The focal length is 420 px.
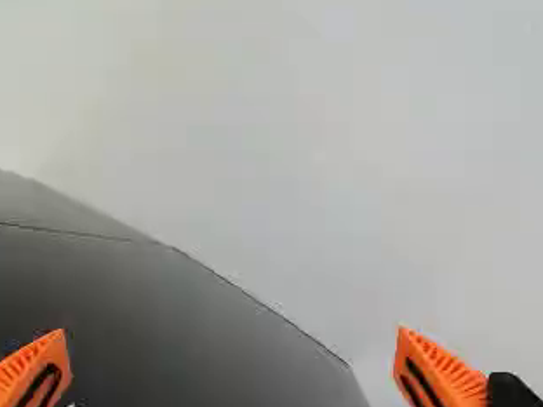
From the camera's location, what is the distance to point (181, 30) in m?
1.035

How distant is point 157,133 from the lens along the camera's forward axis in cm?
100.1

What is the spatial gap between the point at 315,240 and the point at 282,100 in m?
0.333

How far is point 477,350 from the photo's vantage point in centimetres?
88.9

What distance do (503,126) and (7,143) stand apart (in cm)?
117.0

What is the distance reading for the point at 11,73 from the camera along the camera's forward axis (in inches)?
41.22

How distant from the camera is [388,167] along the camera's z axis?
0.961m

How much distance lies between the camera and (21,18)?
3.493 ft

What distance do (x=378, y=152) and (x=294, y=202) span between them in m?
0.213

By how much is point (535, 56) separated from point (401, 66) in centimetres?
28.1

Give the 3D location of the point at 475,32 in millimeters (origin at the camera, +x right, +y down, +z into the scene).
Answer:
(443, -371, 1005)

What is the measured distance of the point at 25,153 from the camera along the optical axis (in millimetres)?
1016

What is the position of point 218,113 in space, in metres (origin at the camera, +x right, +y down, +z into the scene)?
(-0.128, -0.207, 0.997)

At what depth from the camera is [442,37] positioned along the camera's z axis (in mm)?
1005

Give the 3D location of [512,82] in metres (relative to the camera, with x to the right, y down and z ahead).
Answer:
(0.515, -0.256, 0.984)

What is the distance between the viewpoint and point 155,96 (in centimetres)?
101.5

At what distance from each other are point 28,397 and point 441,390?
0.144 meters

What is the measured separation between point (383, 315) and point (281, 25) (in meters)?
0.701
